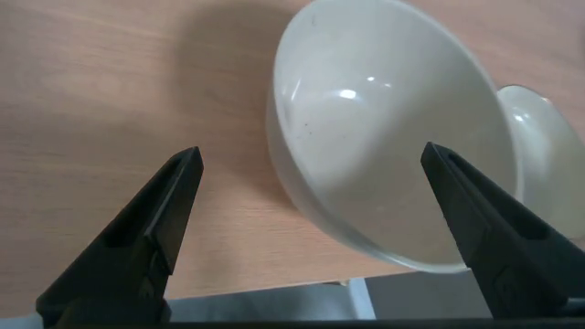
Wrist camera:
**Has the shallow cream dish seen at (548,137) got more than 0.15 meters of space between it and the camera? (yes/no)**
yes

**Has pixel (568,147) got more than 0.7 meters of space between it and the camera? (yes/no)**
no

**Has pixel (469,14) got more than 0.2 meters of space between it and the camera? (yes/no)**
yes

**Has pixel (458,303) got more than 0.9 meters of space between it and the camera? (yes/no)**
no

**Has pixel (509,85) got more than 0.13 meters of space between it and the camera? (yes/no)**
yes

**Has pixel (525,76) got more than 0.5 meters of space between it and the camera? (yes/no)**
no

